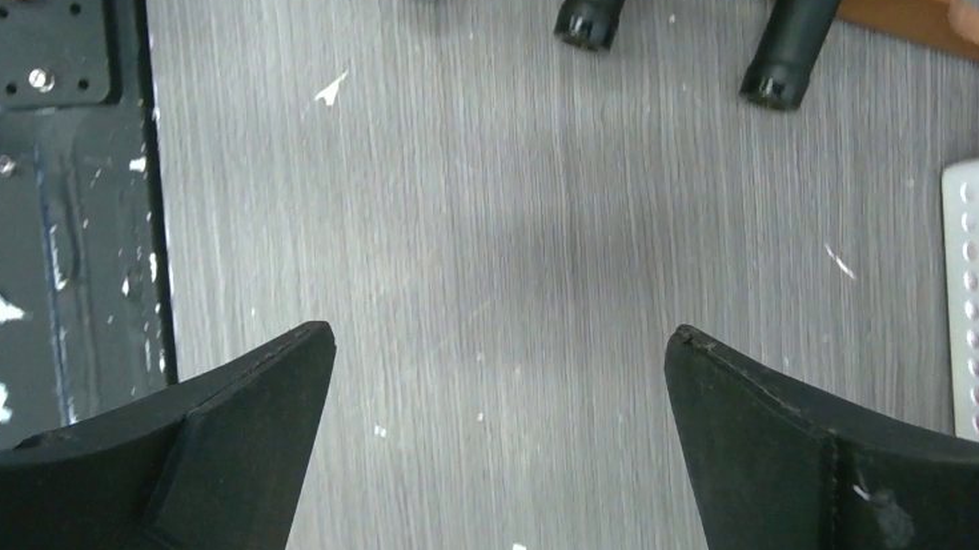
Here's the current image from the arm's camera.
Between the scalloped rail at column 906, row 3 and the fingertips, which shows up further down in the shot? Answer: the fingertips
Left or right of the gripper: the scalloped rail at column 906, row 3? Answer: right
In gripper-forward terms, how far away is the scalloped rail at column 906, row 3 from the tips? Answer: 184 mm
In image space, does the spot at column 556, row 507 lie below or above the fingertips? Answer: below
